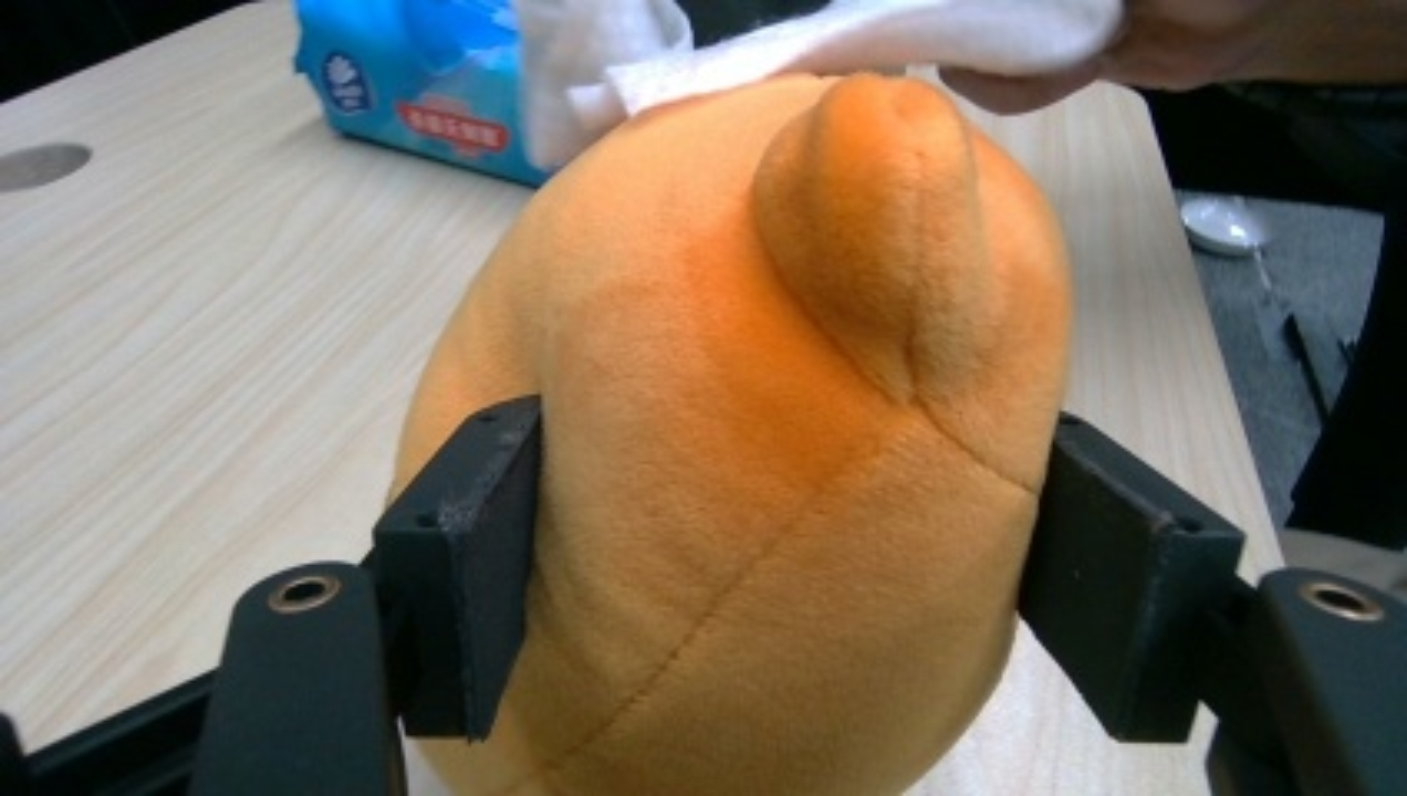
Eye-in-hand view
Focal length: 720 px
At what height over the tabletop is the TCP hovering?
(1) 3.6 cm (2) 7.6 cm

2

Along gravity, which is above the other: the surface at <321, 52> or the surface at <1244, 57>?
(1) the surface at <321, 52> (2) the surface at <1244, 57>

2

